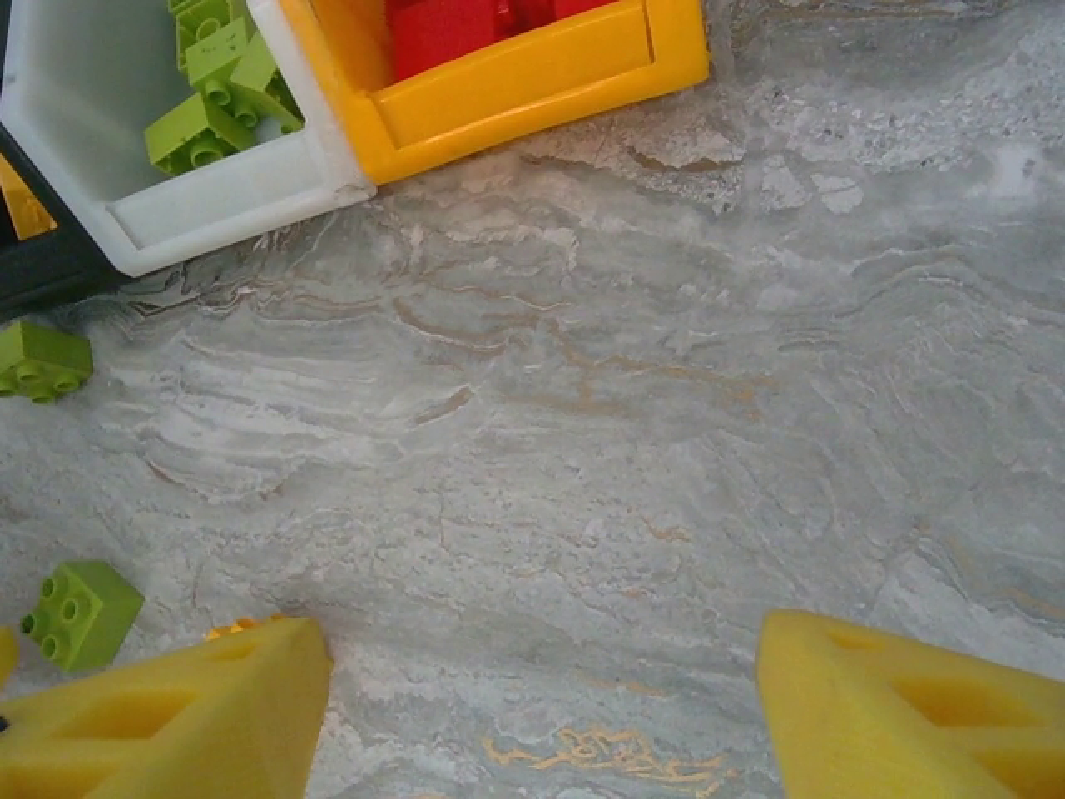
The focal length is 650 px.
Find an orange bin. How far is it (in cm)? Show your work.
Pixel: (619, 54)
Opposite edges: (323, 92), (668, 92)
Apparent span = 668 − 323 = 345 px
Physical span ≈ 11.1 cm
Distance from the camera = focal length × physical span / apparent span = 650 × 11.1 / 345 = 20.9 cm
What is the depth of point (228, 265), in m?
0.289
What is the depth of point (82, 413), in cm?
30.3
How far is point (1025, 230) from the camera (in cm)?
18.3
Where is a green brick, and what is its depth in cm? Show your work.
Pixel: (79, 623)
Opposite edges: (41, 592), (123, 637)
Apparent span = √((123 − 41)² + (637 − 592)²) = 94 px
Physical span ≈ 3.9 cm
Distance from the camera = focal length × physical span / apparent span = 650 × 3.9 / 94 = 27.0 cm
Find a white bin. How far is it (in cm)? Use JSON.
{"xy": [90, 65], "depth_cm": 27.5}
